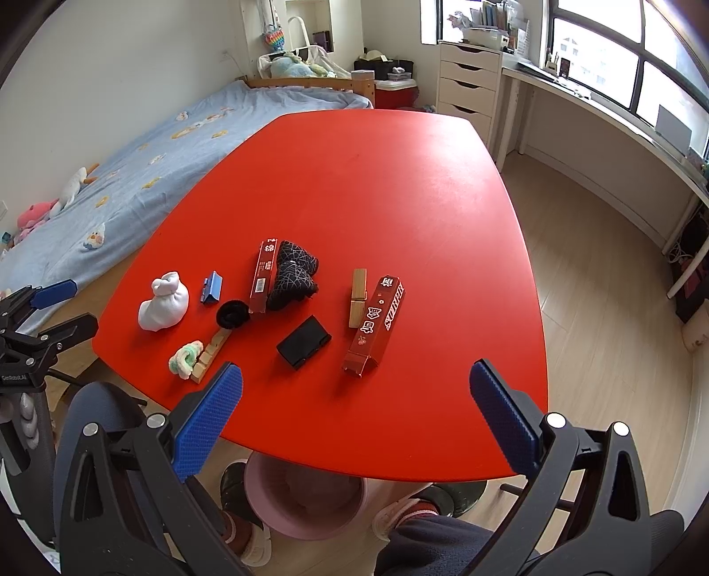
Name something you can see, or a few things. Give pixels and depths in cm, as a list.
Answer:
- wooden clothespin (212, 350): 21.7 cm
- black patterned sock roll (292, 274): 22.4 cm
- long red carton (376, 323): 21.3 cm

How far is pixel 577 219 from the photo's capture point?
3.428ft

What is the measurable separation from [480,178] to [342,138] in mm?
274

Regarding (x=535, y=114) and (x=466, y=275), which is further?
(x=535, y=114)

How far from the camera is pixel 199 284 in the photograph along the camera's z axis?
273 millimetres

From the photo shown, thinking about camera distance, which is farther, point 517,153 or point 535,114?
point 517,153

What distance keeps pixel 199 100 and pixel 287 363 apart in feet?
6.123

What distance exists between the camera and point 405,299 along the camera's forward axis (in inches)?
9.60

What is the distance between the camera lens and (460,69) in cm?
95.8

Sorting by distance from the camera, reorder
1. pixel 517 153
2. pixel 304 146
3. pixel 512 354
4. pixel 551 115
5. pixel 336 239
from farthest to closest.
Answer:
pixel 517 153 → pixel 551 115 → pixel 304 146 → pixel 336 239 → pixel 512 354

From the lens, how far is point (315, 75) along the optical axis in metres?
1.163

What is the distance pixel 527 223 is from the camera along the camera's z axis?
3.329 feet

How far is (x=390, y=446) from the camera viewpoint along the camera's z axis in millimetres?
168

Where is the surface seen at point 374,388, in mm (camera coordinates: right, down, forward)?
(15, 76, 197)

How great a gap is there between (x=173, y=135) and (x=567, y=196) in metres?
2.156

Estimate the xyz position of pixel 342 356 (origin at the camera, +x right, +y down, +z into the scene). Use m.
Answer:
(-0.009, 0.056, 0.214)

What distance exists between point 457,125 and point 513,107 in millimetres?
857

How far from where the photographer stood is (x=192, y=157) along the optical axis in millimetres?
676
